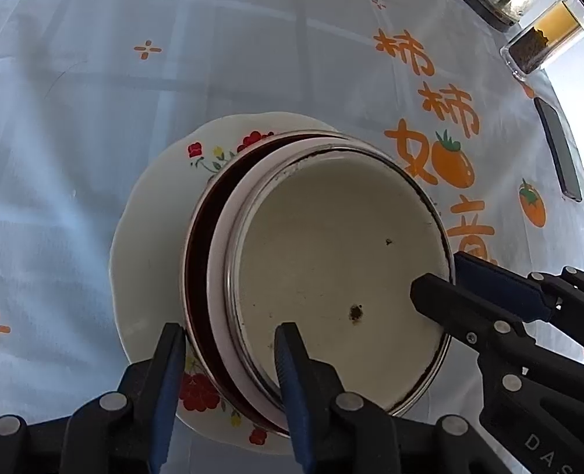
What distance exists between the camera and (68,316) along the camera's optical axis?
0.538ft

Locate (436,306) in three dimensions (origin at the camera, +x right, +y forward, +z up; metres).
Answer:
(0.062, 0.141, -0.028)

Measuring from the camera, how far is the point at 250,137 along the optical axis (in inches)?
7.34

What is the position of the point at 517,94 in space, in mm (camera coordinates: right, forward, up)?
(345, 423, 205)

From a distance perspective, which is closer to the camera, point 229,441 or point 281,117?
point 229,441

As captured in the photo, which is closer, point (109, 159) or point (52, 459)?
point (52, 459)

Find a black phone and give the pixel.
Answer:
(558, 148)

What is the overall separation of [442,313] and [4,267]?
0.226 m

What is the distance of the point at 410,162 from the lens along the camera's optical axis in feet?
0.925

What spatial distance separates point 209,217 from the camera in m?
0.115

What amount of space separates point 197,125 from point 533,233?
0.364 metres

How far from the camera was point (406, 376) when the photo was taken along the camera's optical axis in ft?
0.472

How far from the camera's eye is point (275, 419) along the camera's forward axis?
0.113m

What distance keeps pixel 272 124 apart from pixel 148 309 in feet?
0.389

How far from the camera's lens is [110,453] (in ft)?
0.185

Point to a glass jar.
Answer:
(555, 27)

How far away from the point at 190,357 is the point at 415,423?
0.106 metres

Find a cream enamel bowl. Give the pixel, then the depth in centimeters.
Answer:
(328, 271), 17.1 centimeters

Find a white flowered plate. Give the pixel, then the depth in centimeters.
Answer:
[153,237], 15.1 centimeters

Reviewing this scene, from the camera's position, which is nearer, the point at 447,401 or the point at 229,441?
the point at 229,441

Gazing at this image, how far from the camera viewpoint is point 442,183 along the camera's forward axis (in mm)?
291
